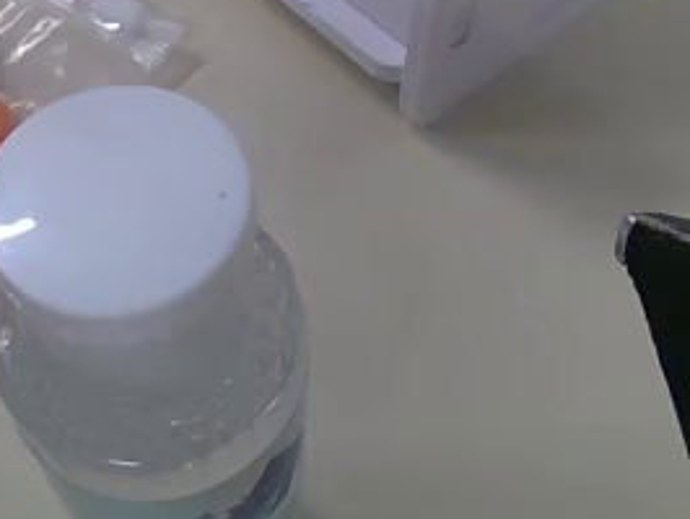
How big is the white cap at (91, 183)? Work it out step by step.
Actual size ≈ 2.0 cm
Opposite edges: (29, 121), (202, 294)
Size in pixels = √((202 − 29)² + (294 − 121)²) = 245 px
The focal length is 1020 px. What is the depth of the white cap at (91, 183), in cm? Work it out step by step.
Depth = focal length × actual size / size in pixels = 1020 × 2.0 / 245 = 8.3 cm
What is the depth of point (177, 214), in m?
0.080
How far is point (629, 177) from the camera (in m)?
0.194
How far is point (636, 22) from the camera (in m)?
0.217
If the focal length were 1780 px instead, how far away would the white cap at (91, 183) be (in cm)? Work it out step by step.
Depth = focal length × actual size / size in pixels = 1780 × 2.0 / 245 = 14.5 cm
